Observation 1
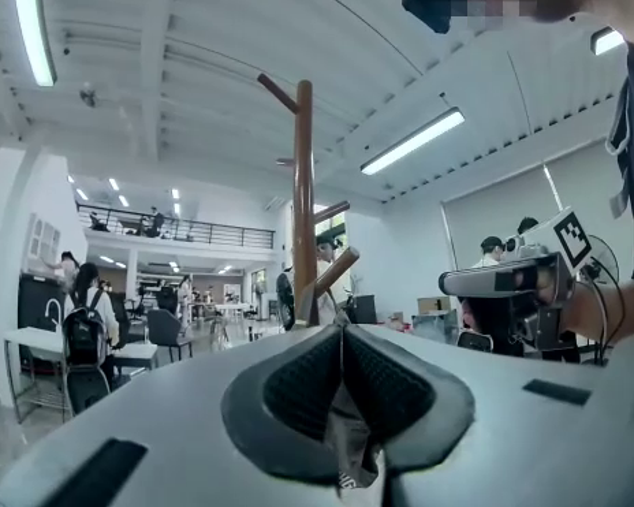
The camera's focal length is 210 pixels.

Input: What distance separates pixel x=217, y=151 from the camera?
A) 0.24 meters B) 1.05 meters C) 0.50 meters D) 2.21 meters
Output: D
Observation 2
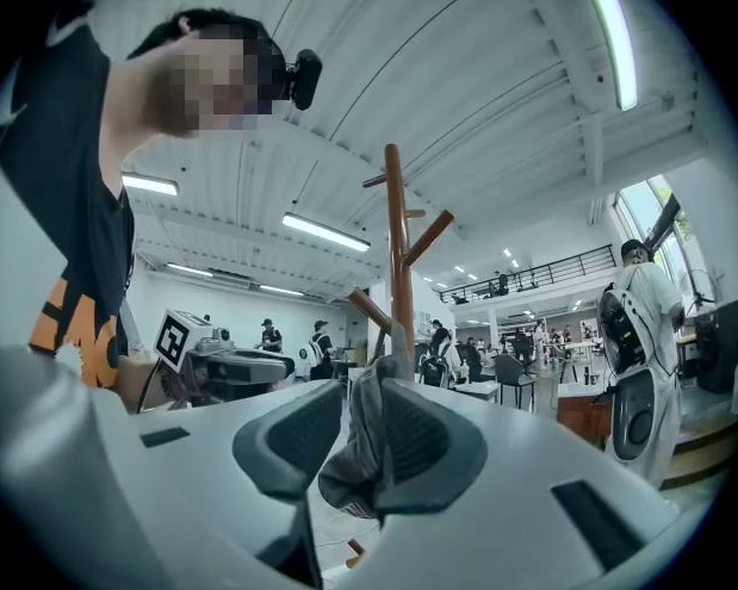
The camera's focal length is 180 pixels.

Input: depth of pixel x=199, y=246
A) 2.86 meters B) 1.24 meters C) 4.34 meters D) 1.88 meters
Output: A
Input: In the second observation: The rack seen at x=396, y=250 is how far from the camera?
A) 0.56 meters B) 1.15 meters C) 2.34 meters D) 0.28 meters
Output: D
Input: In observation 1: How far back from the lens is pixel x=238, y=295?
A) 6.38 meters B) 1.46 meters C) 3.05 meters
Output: A
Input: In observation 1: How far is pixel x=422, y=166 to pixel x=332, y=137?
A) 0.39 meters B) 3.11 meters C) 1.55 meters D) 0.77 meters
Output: C
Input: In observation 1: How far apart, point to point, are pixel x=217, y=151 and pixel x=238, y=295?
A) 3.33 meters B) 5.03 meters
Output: B
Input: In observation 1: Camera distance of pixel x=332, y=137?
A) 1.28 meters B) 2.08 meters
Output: B
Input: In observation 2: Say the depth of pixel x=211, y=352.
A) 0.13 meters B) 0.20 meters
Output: B
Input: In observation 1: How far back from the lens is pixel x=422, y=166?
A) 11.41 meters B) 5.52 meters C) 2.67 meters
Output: C
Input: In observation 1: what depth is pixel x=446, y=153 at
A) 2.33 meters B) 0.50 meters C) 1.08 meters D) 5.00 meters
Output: A
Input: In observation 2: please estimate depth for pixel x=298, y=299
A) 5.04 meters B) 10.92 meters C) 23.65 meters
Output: A
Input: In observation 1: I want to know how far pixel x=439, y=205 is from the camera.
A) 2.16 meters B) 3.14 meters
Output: B
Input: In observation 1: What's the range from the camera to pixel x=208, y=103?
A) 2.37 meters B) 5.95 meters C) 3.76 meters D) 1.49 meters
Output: D
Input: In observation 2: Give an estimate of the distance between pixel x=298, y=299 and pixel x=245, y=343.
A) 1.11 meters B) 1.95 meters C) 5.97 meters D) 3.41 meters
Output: B
